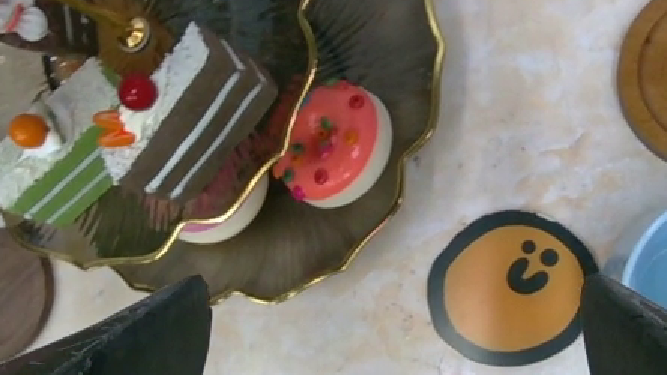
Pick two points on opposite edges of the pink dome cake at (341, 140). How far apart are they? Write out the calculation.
Physical size ≈ 6.7 cm
Endpoints: (313, 205), (365, 88)
Size in the image = √((365 − 313)² + (205 − 88)²) = 128 px
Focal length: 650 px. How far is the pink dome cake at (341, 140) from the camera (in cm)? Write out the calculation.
Depth = focal length × physical size / size in the image = 650 × 6.7 / 128 = 34.0 cm
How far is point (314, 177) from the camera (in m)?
0.338
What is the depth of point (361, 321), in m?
0.368
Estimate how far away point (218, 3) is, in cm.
27.4
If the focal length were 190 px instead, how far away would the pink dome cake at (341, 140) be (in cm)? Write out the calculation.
Depth = focal length × physical size / size in the image = 190 × 6.7 / 128 = 9.9 cm
